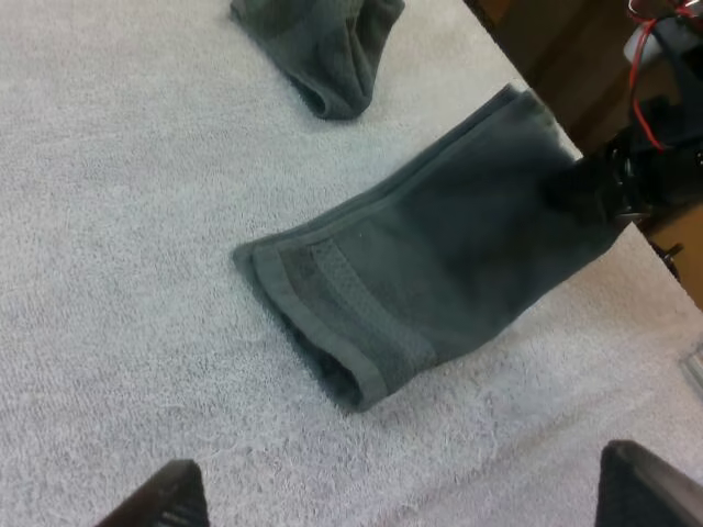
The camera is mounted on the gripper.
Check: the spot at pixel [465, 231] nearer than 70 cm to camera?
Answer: Yes.
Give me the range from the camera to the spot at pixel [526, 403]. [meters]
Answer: 0.432 m.
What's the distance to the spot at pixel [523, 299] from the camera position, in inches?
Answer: 17.8 in.
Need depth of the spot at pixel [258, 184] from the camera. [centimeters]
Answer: 43.2 cm.
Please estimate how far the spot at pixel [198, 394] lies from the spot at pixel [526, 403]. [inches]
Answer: 8.3 in.
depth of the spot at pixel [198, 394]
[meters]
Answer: 0.343 m.
